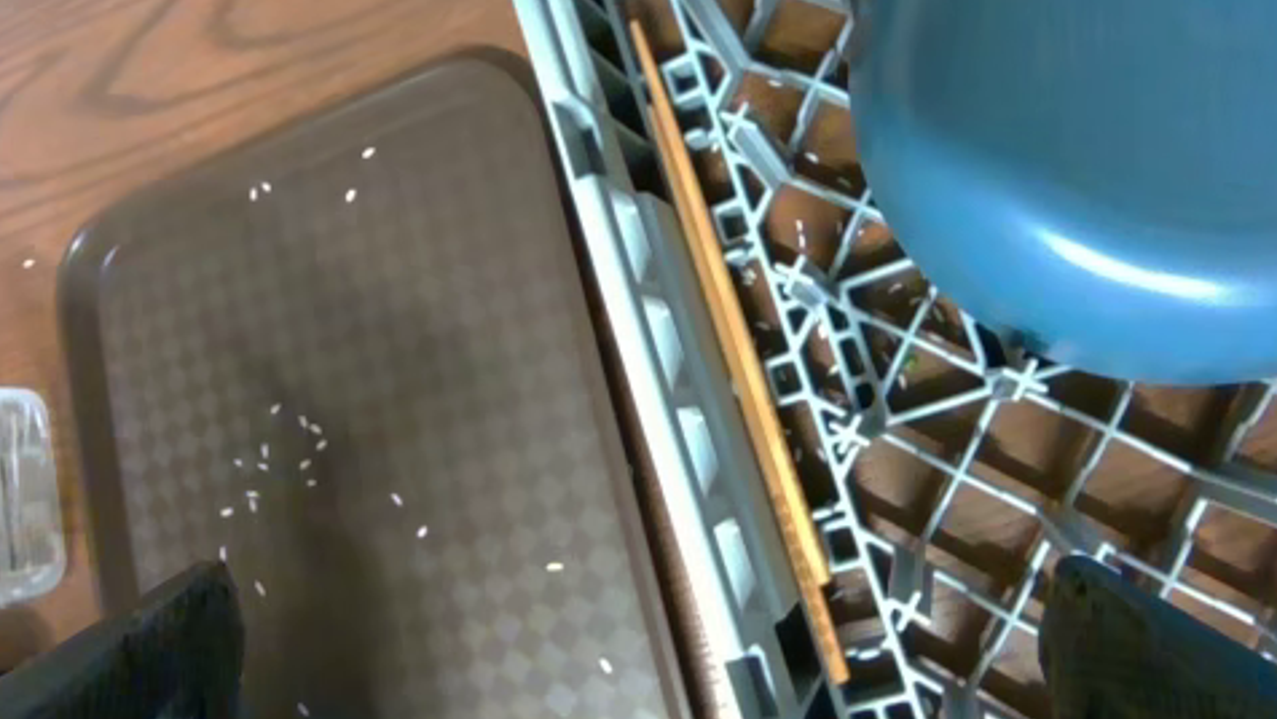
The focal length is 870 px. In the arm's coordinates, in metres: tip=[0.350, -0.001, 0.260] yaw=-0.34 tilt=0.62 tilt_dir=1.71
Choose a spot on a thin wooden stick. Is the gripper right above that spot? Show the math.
Thin wooden stick: pixel (803, 548)
Spot straight below the gripper: (861, 473)
Error right in the picture ≈ -0.019 m
Error up in the picture ≈ -0.026 m
Picture right, in the arm's axes = (cos(yaw), sin(yaw)) = (cos(-0.34), sin(-0.34)) = (0.943, -0.333)
Picture up, in the arm's axes = (-sin(yaw), cos(yaw)) = (0.333, 0.943)
Move = error right * picture right + error up * picture up = -0.019 * (0.943, -0.333) + (-0.026) * (0.333, 0.943) = (-0.027, -0.018) m
New position = tip + move = (0.350, -0.001) + (-0.027, -0.018) = (0.323, -0.019) m
Length of the move = sqrt((-0.027)^2 + (-0.018)^2) = 0.032 m
Lined up (within 0.02 m)? 0.032 >= 0.02, so no
